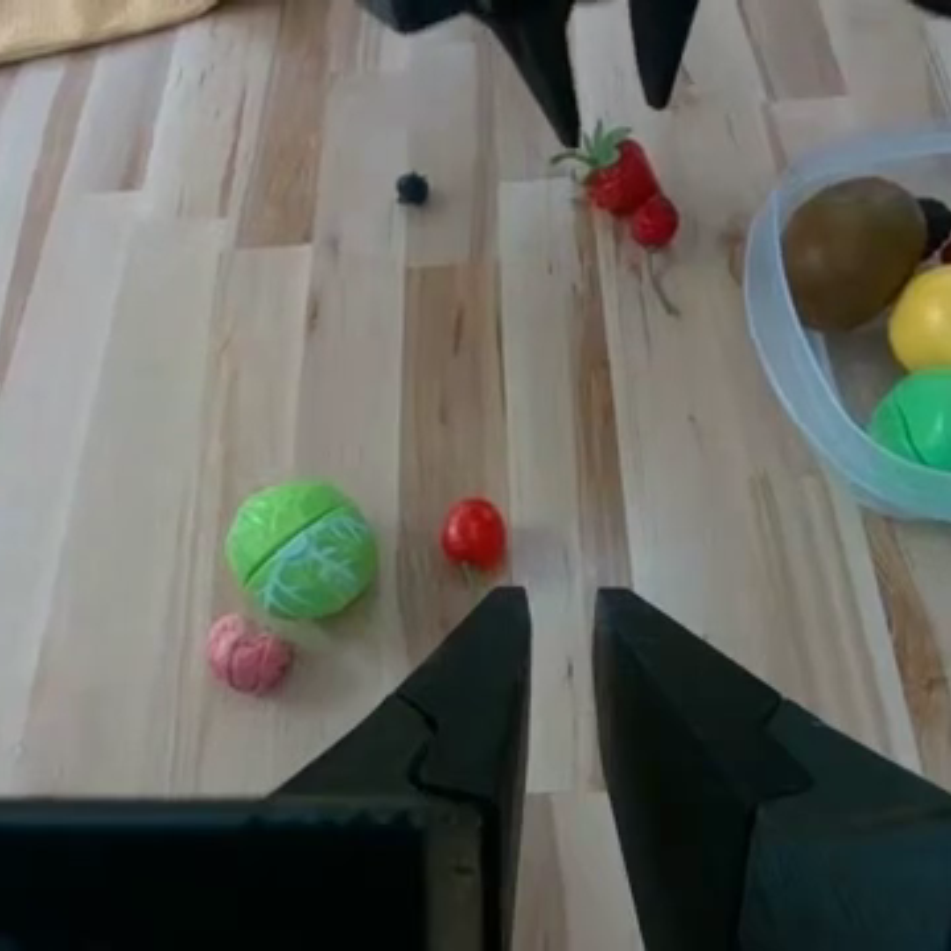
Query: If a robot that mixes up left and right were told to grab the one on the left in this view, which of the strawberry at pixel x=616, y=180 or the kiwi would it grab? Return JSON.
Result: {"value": "the kiwi"}
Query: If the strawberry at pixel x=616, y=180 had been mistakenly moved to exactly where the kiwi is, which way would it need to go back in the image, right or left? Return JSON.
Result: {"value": "left"}
